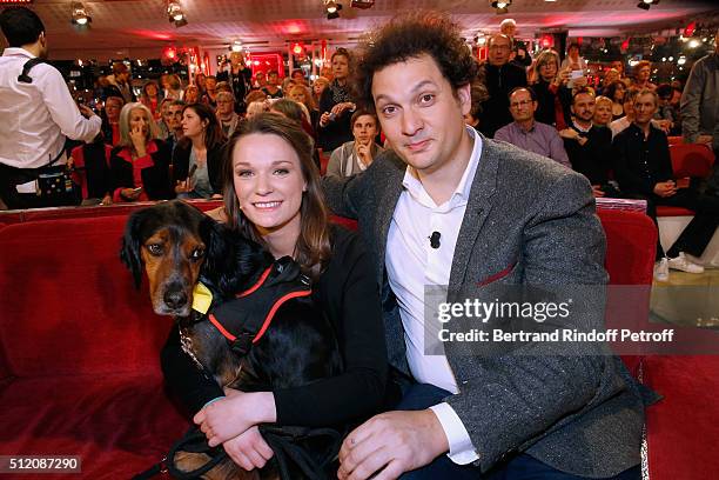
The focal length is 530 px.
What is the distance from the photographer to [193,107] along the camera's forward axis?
4922mm

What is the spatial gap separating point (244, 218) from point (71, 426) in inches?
40.6

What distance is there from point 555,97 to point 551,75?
0.83 ft

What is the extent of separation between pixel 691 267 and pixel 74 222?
4966 millimetres

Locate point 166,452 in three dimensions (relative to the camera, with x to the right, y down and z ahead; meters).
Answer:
(-0.66, 0.72, 1.81)

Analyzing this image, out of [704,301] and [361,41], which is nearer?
[361,41]

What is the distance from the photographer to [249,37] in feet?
61.9

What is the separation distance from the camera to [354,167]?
430cm

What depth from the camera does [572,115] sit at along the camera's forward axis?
628cm

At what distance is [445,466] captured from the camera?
1457 mm

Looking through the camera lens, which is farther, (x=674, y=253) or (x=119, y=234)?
(x=674, y=253)

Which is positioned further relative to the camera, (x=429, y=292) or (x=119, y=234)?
(x=119, y=234)

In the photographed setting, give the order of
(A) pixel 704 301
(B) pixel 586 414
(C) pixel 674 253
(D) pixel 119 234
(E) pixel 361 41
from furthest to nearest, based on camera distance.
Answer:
(C) pixel 674 253 > (A) pixel 704 301 > (D) pixel 119 234 > (E) pixel 361 41 > (B) pixel 586 414

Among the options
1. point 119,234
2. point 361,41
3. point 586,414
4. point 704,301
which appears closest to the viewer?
point 586,414

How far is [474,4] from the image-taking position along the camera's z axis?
1454cm

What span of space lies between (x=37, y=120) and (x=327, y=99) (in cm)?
315

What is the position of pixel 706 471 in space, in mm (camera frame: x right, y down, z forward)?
(940, 625, 1438)

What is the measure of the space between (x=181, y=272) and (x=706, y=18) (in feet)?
61.7

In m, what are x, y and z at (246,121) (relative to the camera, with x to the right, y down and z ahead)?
(-0.36, -0.37, 1.68)

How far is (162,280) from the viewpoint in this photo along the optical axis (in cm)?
150

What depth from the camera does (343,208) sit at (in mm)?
2111

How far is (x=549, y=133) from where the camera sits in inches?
197

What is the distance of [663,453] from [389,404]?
0.80m
